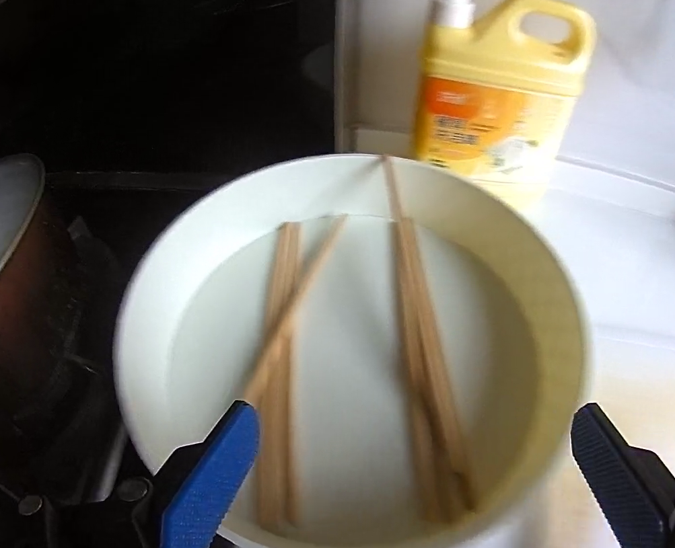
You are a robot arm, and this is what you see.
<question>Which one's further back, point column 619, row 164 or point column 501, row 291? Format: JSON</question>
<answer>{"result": "point column 619, row 164"}</answer>
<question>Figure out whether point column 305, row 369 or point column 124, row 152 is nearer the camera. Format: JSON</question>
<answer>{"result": "point column 305, row 369"}</answer>
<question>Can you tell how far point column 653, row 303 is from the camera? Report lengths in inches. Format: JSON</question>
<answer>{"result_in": 12.2}</answer>
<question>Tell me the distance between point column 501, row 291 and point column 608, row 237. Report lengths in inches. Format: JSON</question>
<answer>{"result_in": 7.2}</answer>
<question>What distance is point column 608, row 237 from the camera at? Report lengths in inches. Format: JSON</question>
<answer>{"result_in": 14.6}</answer>
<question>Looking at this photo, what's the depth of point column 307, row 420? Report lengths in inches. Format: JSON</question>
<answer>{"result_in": 9.6}</answer>
